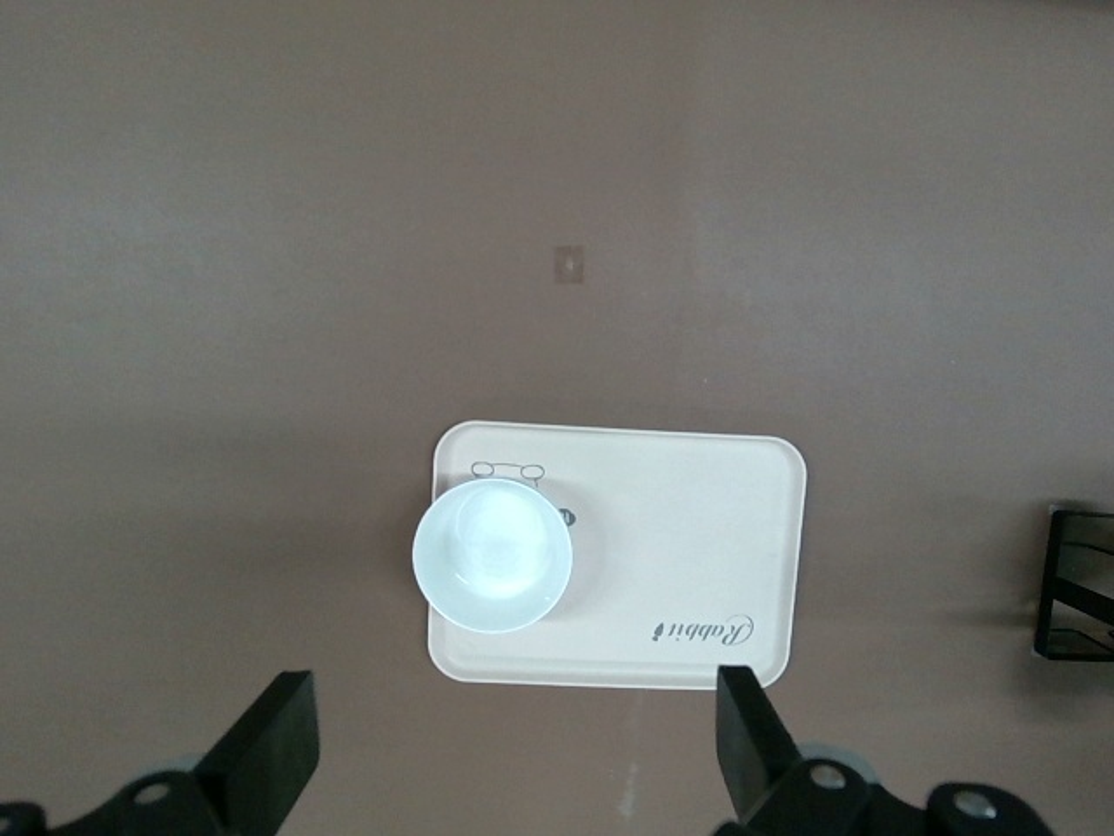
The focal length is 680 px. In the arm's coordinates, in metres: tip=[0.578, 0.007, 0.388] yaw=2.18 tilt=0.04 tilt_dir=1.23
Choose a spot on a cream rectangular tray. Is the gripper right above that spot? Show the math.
Cream rectangular tray: at (686, 530)
Where the gripper would land: (539, 444)
Gap right in the picture: about 0.122 m
Gap up in the picture: about -0.075 m
Picture right, in the arm's axes = (cos(yaw), sin(yaw)) = (cos(2.18), sin(2.18)) = (-0.572, 0.820)
Picture up, in the arm's axes = (-sin(yaw), cos(yaw)) = (-0.820, -0.572)
Move = gap right * picture right + gap up * picture up = 0.122 * (-0.572, 0.820) + (-0.075) * (-0.820, -0.572) = (-0.008, 0.143) m
Goal = tip + move = (0.578, 0.007) + (-0.008, 0.143) = (0.570, 0.150) m
Length of the move = sqrt((-0.008)^2 + 0.143^2) = 0.143 m
Lined up (within 0.02 m)? 0.143 >= 0.02, so no
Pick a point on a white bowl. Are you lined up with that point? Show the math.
White bowl: at (493, 547)
Where the gripper would land: (539, 444)
Gap right in the picture: about -0.039 m
Gap up in the picture: about -0.080 m
Picture right, in the arm's axes = (cos(yaw), sin(yaw)) = (cos(2.18), sin(2.18)) = (-0.572, 0.820)
Picture up, in the arm's axes = (-sin(yaw), cos(yaw)) = (-0.820, -0.572)
Move = gap right * picture right + gap up * picture up = -0.039 * (-0.572, 0.820) + (-0.080) * (-0.820, -0.572) = (0.088, 0.014) m
Goal = tip + move = (0.578, 0.007) + (0.088, 0.014) = (0.666, 0.021) m
Length of the move = sqrt(0.088^2 + 0.014^2) = 0.089 m
Lined up (within 0.02 m)? 0.089 >= 0.02, so no
